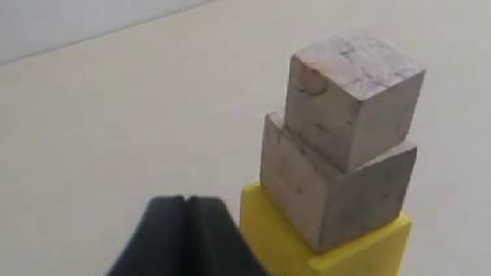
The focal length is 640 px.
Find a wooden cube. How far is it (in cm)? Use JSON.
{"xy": [353, 89], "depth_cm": 25.6}
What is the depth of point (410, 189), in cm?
52.5
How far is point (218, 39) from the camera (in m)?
0.708
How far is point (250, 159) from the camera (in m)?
0.556
